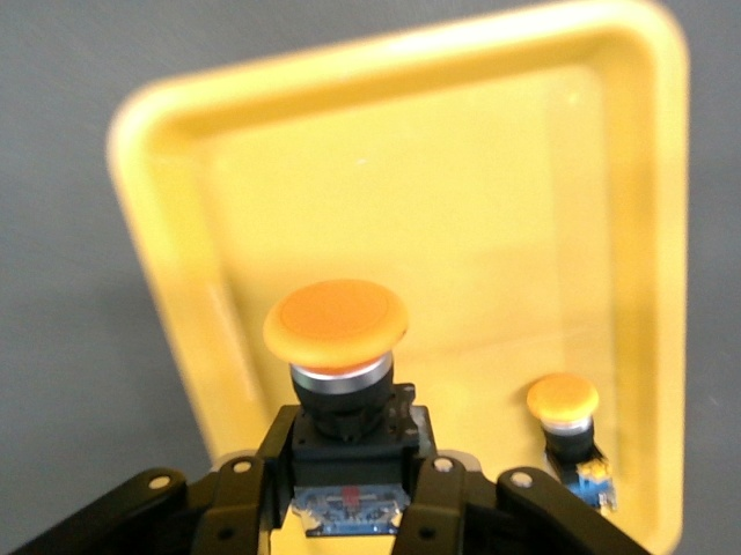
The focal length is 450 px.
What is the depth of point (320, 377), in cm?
12.1
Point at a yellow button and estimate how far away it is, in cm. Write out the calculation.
Location: (338, 324)
Edge pixels: (264, 326), (406, 326)
Apparent size = 406 - 264 = 142 px
Real size ≈ 4.0 cm
Depth = focal length · real size / apparent size = 450 · 4.0 / 142 = 12.7 cm
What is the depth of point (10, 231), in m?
0.248
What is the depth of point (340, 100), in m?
0.220
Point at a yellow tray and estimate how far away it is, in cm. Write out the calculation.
Location: (484, 167)
Edge pixels: (146, 272), (684, 277)
Apparent size = √((684 - 146)² + (277 - 272)²) = 538 px
Real size ≈ 27.5 cm
Depth = focal length · real size / apparent size = 450 · 27.5 / 538 = 23.0 cm
